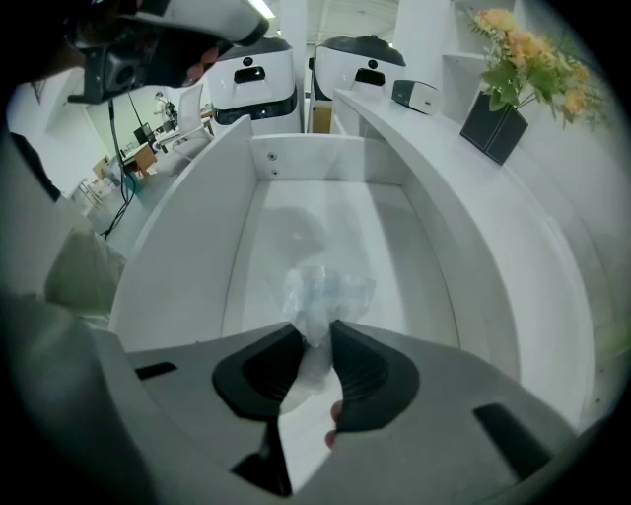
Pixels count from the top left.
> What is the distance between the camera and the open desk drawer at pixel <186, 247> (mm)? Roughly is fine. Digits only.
97
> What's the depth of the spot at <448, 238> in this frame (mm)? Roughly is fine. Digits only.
166
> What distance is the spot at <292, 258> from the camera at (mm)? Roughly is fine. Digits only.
182
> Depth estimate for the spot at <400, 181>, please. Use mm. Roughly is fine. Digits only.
267
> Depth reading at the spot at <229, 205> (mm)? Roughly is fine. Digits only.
164
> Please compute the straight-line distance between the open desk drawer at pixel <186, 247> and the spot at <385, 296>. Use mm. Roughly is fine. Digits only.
204
